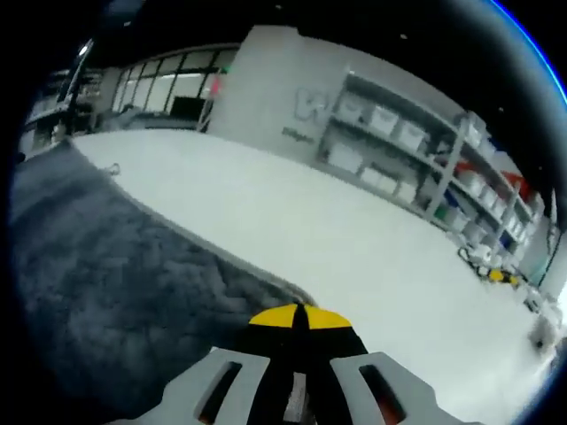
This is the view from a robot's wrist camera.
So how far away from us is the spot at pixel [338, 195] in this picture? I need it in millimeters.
It's about 537 mm away.
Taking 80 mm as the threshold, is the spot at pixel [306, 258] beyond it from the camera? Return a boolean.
true
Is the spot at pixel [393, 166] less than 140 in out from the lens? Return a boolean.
true
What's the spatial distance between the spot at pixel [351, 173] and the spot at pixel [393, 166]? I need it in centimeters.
About 75 cm.
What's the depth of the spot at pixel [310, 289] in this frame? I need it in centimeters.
Estimated at 15 cm.
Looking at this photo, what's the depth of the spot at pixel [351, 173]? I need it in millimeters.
I'd estimate 2054 mm.
